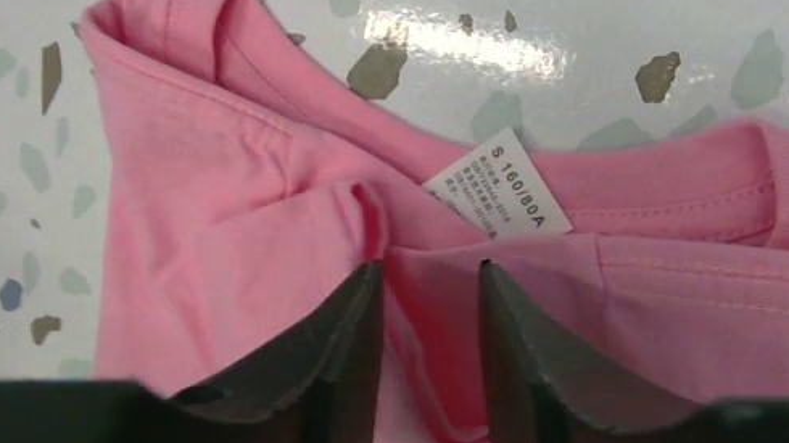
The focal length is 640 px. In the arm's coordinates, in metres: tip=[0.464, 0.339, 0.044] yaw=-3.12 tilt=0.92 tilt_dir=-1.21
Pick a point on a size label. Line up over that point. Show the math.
Size label: pixel (495, 194)
Spot straight below the gripper: (445, 273)
Offset right in the image ≈ 0.009 m
Offset up in the image ≈ 0.020 m
Image right, in the arm's axes = (cos(yaw), sin(yaw)) = (cos(-3.12), sin(-3.12)) = (-1.000, -0.022)
Image up, in the arm's axes = (-sin(yaw), cos(yaw)) = (0.022, -1.000)
Move = offset right * image right + offset up * image up = 0.009 * (-1.000, -0.022) + 0.020 * (0.022, -1.000) = (-0.009, -0.020) m
Goal = tip + move = (0.464, 0.339) + (-0.009, -0.020) = (0.455, 0.319) m
Distance to move = sqrt((-0.009)^2 + (-0.020)^2) = 0.022 m
Already lined up (within 0.02 m)? 0.022 >= 0.02, so no
